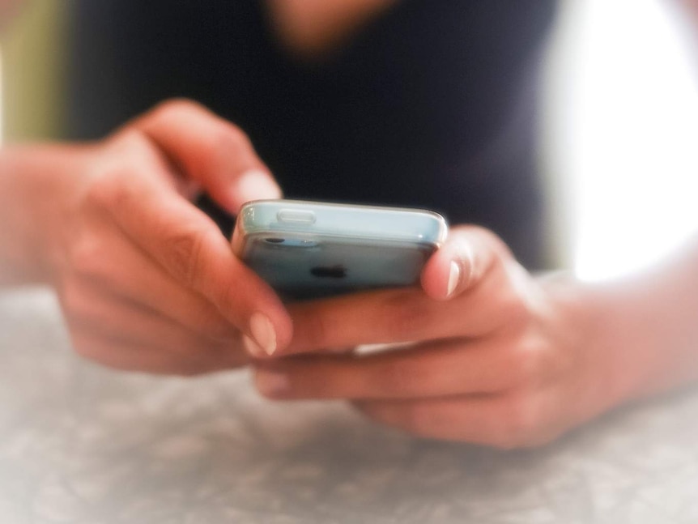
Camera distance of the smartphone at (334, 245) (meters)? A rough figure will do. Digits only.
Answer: 0.25
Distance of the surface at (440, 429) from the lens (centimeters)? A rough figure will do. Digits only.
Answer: 31
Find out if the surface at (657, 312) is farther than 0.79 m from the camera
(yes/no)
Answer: no
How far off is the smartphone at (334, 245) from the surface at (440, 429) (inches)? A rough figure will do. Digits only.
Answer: 4
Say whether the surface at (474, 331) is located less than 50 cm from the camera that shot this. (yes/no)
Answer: yes
